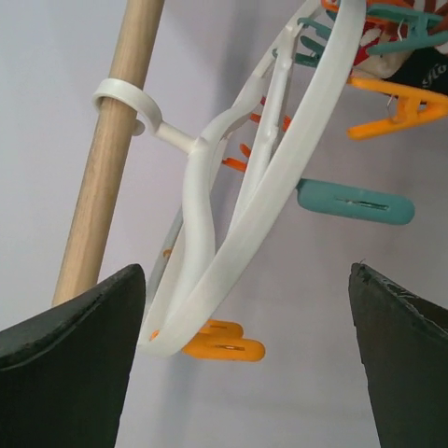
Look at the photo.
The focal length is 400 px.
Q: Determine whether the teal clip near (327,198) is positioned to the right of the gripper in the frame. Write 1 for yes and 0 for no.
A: 1
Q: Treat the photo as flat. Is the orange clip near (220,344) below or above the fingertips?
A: below
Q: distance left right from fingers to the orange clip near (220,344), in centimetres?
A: left: 1.9 cm
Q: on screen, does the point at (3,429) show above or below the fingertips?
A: below
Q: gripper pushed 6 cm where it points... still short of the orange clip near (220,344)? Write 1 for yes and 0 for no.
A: 0
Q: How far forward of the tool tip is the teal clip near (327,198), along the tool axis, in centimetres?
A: 5.3 cm
